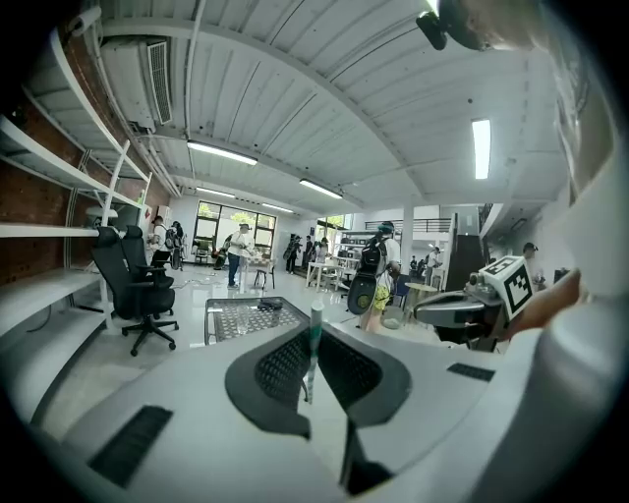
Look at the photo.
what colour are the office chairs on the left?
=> black
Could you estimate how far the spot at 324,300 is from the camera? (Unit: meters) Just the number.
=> 3.31
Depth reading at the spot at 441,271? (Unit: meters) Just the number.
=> 4.23
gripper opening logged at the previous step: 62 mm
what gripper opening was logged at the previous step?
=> 62 mm
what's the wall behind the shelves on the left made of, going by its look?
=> brick
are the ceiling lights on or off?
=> they're on
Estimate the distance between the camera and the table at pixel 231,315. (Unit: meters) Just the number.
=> 0.81
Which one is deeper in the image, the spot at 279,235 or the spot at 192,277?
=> spot at 279,235
